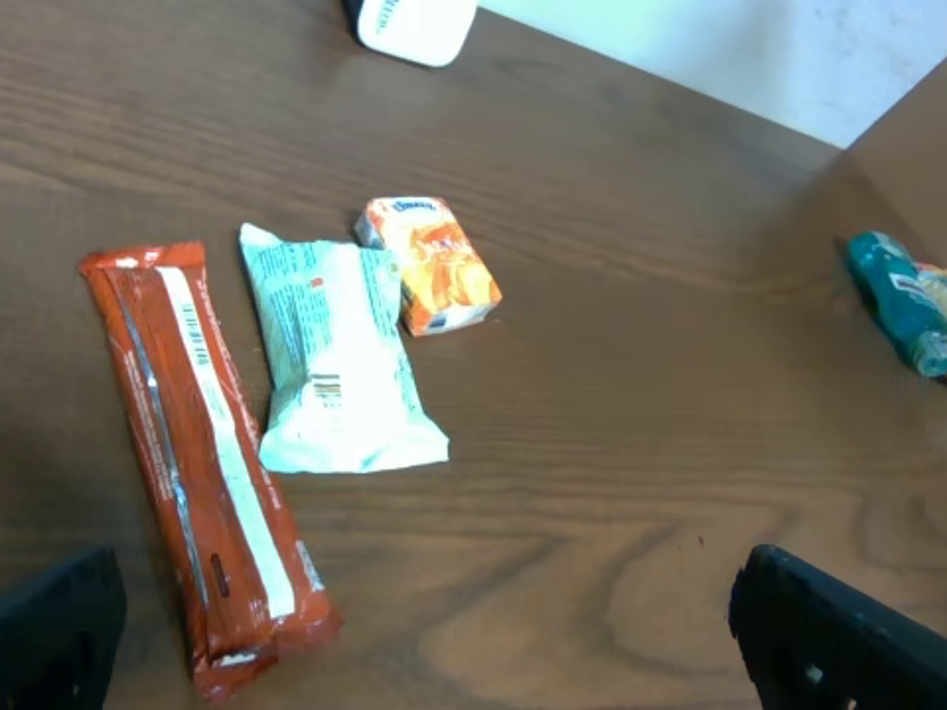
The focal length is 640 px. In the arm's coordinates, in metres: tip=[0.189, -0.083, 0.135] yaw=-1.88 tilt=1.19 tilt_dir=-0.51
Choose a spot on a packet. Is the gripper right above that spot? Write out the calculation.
Packet: pixel (259, 612)
Going straight down, the gripper lands: below the image
Gap right in the image ≈ 0.005 m
Gap up in the image ≈ 0.033 m
Image right, in the arm's axes = (cos(yaw), sin(yaw)) = (cos(-1.88), sin(-1.88)) = (-0.304, -0.953)
Image up, in the arm's axes = (-sin(yaw), cos(yaw)) = (0.953, -0.304)
Move = gap right * image right + gap up * image up = 0.005 * (-0.304, -0.953) + 0.033 * (0.953, -0.304) = (0.030, -0.015) m
Goal = tip + move = (0.189, -0.083) + (0.030, -0.015) = (0.219, -0.098) m
Distance to move = sqrt(0.030^2 + (-0.015)^2) = 0.034 m
Lined up (within 0.02 m)? 0.034 >= 0.02, so no
